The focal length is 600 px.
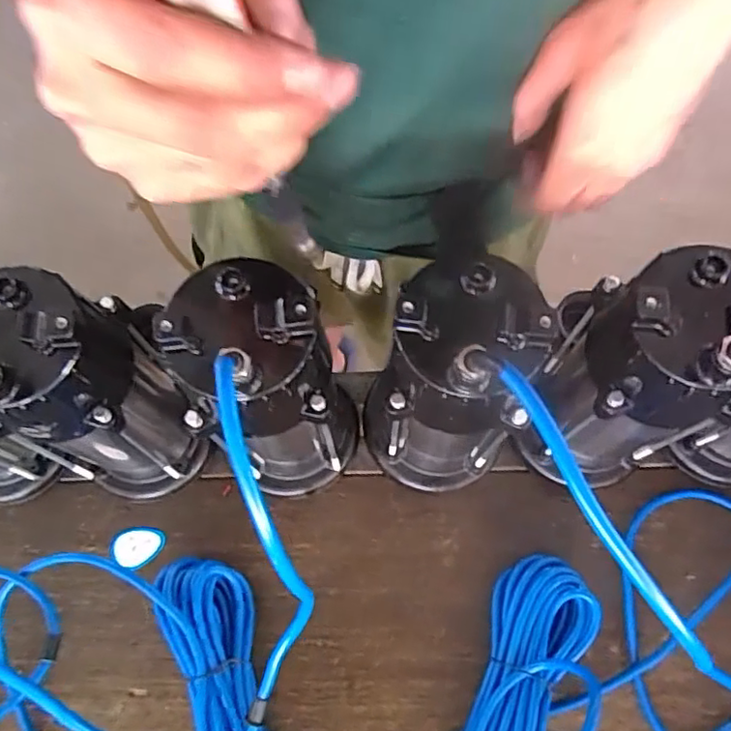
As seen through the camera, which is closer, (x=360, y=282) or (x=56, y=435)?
(x=56, y=435)

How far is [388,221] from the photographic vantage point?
50.1 centimetres

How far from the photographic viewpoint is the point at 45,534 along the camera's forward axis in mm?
517

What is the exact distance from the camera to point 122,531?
0.52m

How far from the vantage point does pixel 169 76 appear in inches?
7.38

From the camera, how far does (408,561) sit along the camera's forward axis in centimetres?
50.8

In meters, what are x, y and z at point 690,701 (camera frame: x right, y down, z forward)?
(0.267, 0.278, 0.459)

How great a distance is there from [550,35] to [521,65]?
0.02 metres

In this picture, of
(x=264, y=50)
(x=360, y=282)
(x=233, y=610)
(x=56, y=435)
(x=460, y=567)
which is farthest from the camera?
(x=360, y=282)

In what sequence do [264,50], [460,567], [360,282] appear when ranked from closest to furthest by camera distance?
[264,50] → [460,567] → [360,282]

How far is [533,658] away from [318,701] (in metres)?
0.18

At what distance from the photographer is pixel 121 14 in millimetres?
184

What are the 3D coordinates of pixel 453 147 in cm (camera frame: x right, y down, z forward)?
(5.5, -13.3, 40.0)

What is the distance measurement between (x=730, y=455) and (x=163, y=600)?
1.594ft

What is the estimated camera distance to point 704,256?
33.5cm

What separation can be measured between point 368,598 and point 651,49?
421 millimetres

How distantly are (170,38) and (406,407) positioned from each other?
227mm

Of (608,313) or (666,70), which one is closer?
(666,70)

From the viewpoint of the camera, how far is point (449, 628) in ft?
1.59

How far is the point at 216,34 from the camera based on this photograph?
0.18 meters

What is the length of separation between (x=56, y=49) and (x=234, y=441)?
0.15 meters

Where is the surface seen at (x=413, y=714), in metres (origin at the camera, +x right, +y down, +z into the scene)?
(0.039, 0.292, 0.463)

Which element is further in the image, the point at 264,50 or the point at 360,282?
the point at 360,282
